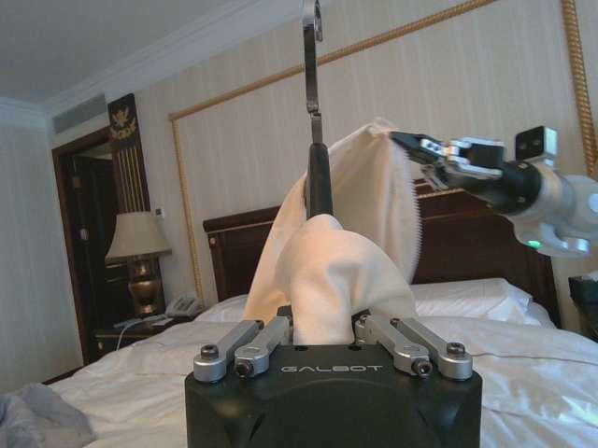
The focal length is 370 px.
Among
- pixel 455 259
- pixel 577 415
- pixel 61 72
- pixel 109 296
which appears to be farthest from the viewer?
pixel 109 296

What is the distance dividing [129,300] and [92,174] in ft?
4.155

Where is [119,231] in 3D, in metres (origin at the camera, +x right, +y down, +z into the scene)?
(-1.228, 0.017, 2.477)

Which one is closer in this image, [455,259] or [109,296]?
[455,259]

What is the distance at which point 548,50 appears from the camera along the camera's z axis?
1620 mm

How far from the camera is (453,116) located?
180.9 centimetres

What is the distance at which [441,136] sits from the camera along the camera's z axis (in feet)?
6.054

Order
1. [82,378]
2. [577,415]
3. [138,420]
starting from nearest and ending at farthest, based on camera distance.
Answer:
1. [577,415]
2. [138,420]
3. [82,378]

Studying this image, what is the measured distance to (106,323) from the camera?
3.417 m

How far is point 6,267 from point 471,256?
3420 mm

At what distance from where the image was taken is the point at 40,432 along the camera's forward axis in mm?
867

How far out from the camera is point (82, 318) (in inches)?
130.69

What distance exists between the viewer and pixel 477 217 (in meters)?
1.753

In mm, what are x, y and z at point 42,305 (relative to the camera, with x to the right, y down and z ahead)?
(-2224, 656, 3141)

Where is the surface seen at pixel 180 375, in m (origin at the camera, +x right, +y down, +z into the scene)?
(-0.414, 0.504, 1.263)

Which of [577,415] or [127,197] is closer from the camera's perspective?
[577,415]

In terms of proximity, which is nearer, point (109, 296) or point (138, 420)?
point (138, 420)

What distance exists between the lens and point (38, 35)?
2.320 meters

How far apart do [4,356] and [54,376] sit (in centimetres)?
44.9

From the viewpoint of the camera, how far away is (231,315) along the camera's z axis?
1964mm

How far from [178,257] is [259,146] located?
1.039m

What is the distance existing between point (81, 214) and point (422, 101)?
311.9cm

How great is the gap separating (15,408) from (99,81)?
108.86 inches
